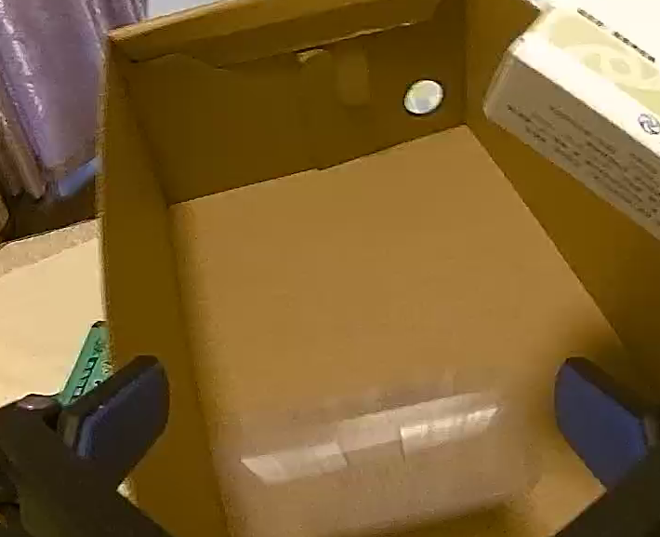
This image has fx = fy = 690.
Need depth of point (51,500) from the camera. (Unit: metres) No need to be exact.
0.07 m.
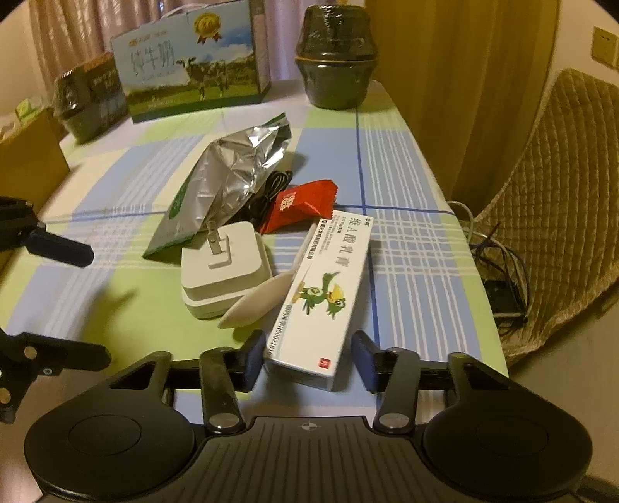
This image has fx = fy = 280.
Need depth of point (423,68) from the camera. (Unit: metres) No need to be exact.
0.50 m.
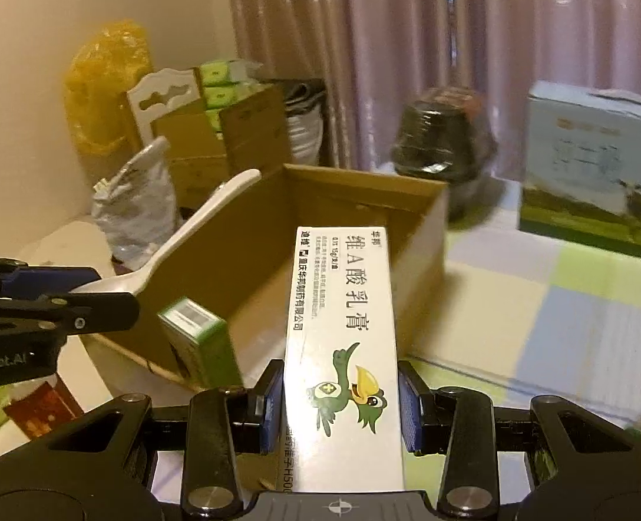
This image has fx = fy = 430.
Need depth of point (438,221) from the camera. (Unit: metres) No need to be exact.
0.44 m.
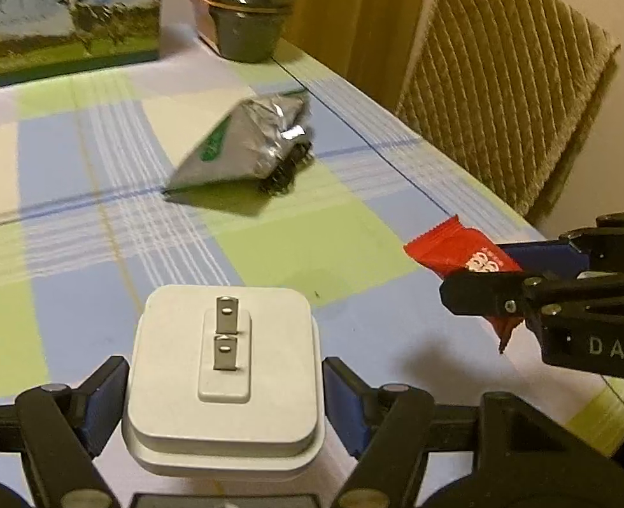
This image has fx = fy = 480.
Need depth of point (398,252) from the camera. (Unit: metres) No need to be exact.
0.40 m.
